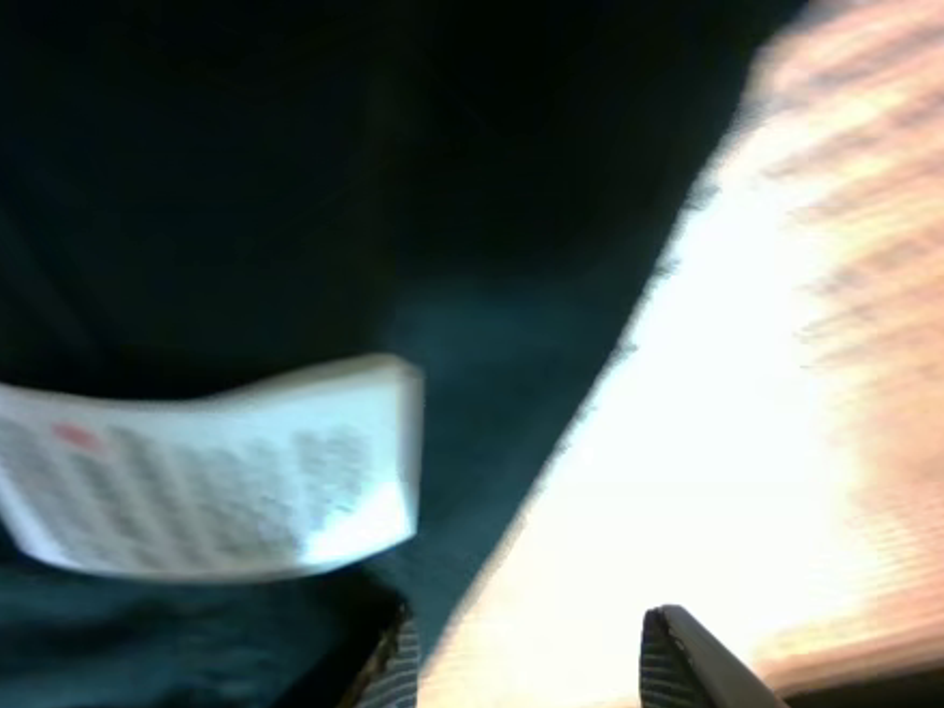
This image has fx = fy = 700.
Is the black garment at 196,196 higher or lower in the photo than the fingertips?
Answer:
higher
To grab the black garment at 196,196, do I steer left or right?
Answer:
left
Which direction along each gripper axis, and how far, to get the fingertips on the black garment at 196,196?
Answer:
left 1.5 inches, up 2.3 inches and forward 0.3 inches
